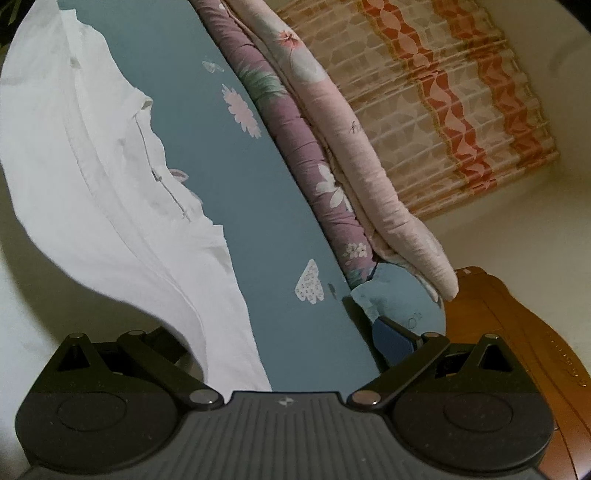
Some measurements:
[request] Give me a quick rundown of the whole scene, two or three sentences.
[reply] The view is tilted and looks over a bed with a blue-teal sheet printed with flowers and hearts, with the gripper's two black jaws along the bottom. A white cloth is bunched up on the left, and rolled or folded floral bedding in purple and pale pink lies along the far side. Behind it are a patterned orange and beige curtain, a pale wall and a piece of carved brown wood.
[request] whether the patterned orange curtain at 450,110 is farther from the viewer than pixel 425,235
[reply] Yes
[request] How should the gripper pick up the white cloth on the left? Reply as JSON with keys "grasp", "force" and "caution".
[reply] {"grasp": "pinch a loose edge or fold between the two jaws", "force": "light", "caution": "lift slowly so it doesn't snag or drag the sheet underneath"}
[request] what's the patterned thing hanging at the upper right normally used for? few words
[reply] Covering a window, blocking light
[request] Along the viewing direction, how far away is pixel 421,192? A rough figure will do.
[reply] 201 cm.
